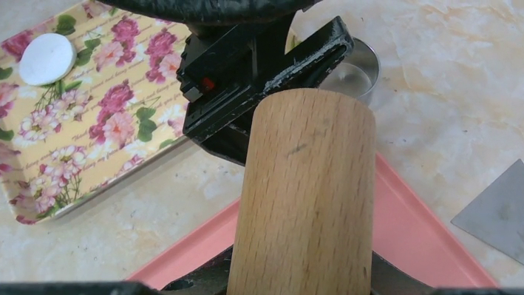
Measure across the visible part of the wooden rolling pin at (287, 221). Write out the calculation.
Real size ≈ 3.2 cm
Opposite edges: (239, 219), (371, 226)
Size in the image = sqrt((371 - 239)^2 + (226 - 219)^2) = 132 px
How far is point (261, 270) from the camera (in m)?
0.068
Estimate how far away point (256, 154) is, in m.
0.079
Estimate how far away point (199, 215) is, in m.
0.274
